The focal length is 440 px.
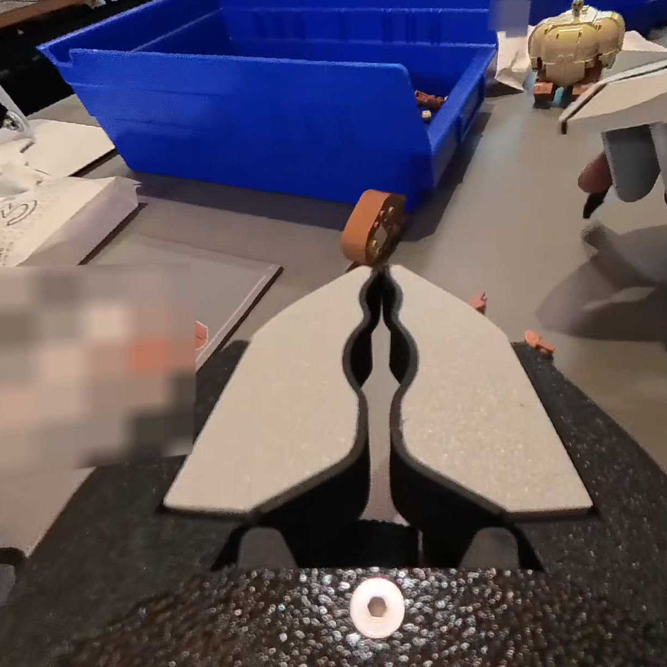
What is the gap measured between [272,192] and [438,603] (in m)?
0.338

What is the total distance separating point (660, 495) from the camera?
6.1 cm

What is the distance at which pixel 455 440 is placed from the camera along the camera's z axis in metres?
0.072

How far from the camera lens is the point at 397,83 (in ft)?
0.746

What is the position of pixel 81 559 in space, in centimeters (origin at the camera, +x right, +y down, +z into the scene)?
(-3.2, 2.9, 6.3)

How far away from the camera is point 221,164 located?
0.349m

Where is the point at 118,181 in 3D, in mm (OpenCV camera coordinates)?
(-154, -112, 337)

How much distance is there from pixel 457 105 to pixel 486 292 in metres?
0.147

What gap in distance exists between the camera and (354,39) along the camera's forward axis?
1.353 ft

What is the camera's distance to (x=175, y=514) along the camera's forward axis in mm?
67

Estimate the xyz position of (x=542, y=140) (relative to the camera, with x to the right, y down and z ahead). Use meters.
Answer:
(0.176, -0.162, 0.343)

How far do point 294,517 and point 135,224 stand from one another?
33.3 cm

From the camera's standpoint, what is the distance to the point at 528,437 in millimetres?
71

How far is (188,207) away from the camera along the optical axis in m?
0.353

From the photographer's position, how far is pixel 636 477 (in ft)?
0.210
